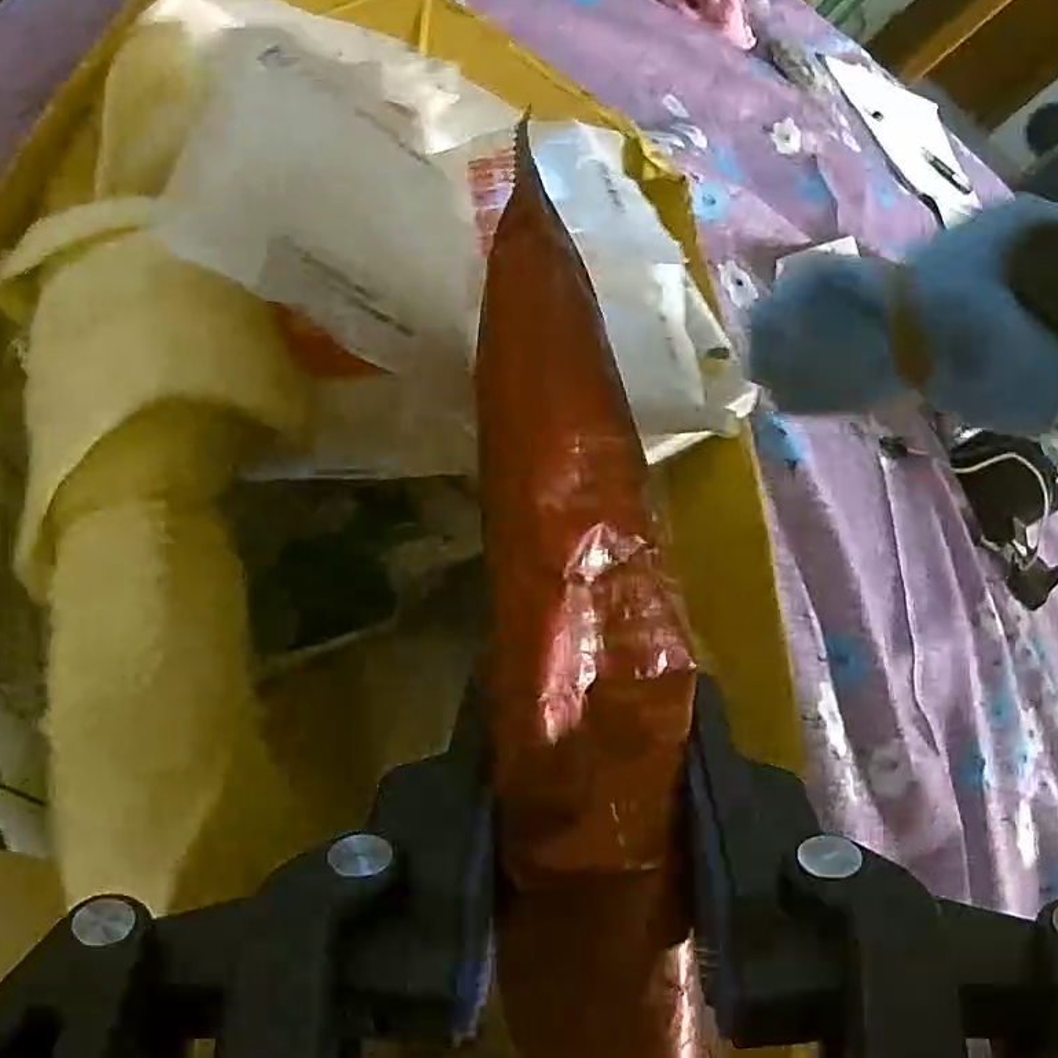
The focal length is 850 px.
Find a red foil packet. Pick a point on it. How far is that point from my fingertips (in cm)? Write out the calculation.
Where the fingertips would meet: pixel (586, 718), depth ~ 13.1 cm
Red foil packet: pixel (593, 662), depth ~ 9.5 cm
Forward = object depth - fingertip depth = 9.5 - 13.1 = -3.6 cm
Right of the fingertips ~ 0.1 cm
Down from the fingertips ~ -1.6 cm
Distance = sqrt(forward**2 + right**2 + down**2) = sqrt((-3.6)**2 + 0.1**2 + (-1.6)**2) = 3.9 cm
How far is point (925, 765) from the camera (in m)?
0.28
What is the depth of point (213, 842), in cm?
9.8
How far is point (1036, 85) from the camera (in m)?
3.93
